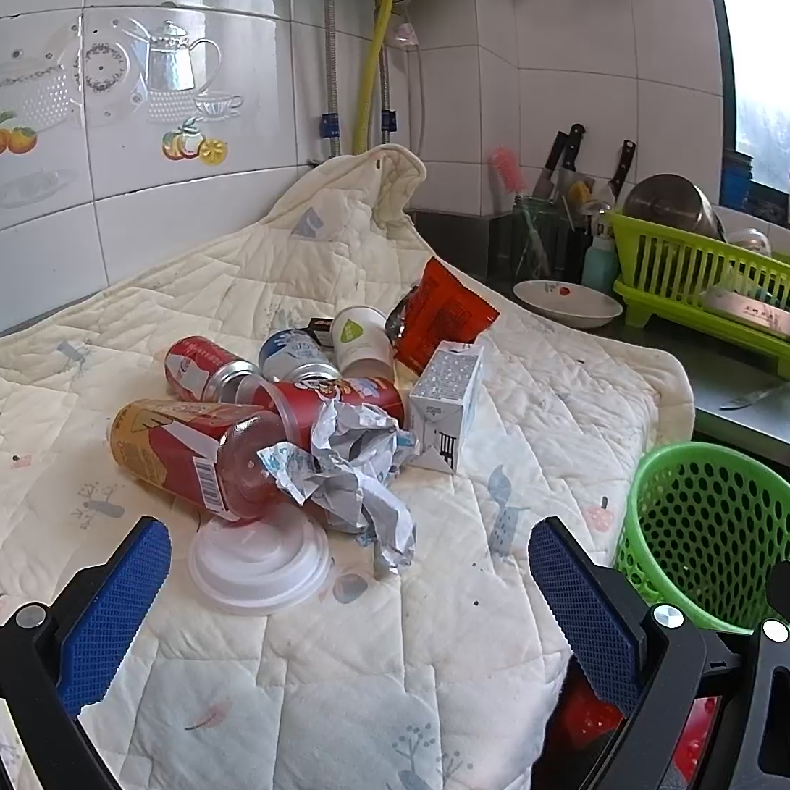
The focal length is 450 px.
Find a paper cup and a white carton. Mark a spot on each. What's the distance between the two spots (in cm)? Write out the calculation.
Paper cup: at (364, 354), depth ≈ 40.6 cm
White carton: at (444, 389), depth ≈ 32.1 cm
Gap across the image ≈ 6.5 cm
Depth gap = 40.6 − 32.1 = 8.5 cm
Straight-line distance = √(gap across the image² + depth gap²) = √(6.5² + 8.5²) = 10.7 cm
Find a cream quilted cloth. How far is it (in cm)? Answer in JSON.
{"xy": [384, 707], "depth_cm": 18.5}
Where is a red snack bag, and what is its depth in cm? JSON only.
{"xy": [440, 311], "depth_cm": 39.7}
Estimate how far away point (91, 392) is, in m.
0.427
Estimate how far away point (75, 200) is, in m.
0.393
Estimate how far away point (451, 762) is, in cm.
15.4
